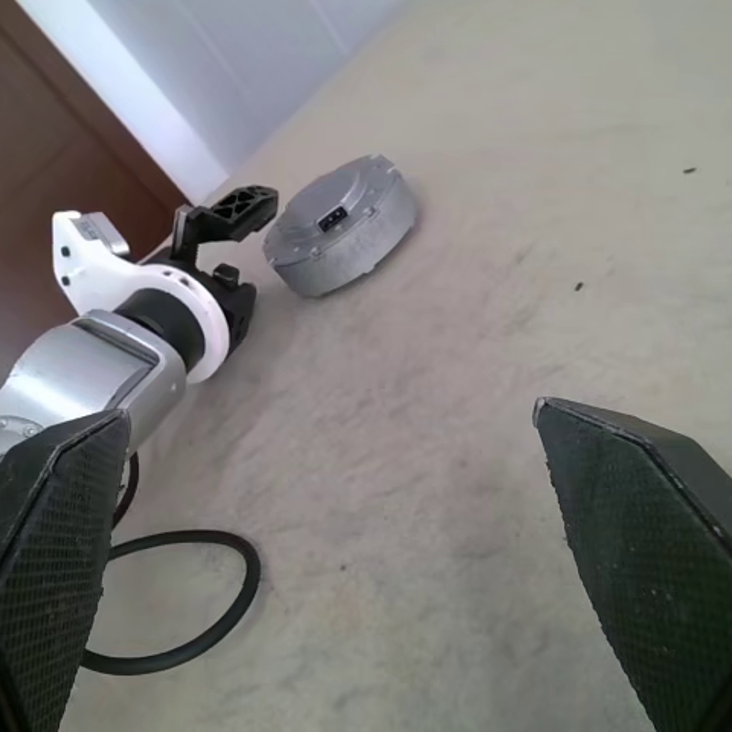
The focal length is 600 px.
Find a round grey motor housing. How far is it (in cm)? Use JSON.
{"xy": [339, 227], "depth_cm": 32.0}
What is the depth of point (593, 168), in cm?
25.6
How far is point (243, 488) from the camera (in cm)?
27.4
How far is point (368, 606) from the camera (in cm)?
18.8
